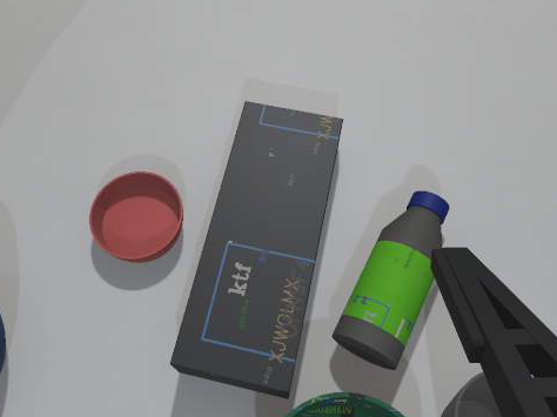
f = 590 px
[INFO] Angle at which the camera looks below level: 68°
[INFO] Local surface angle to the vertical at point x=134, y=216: 90°
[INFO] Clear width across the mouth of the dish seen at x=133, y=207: 71 millimetres
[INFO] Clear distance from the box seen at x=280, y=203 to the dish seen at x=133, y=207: 26 millimetres
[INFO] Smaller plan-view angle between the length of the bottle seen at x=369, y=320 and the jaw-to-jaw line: 61°
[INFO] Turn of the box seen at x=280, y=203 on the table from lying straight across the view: 78°
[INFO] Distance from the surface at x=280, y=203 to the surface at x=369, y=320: 107 millimetres
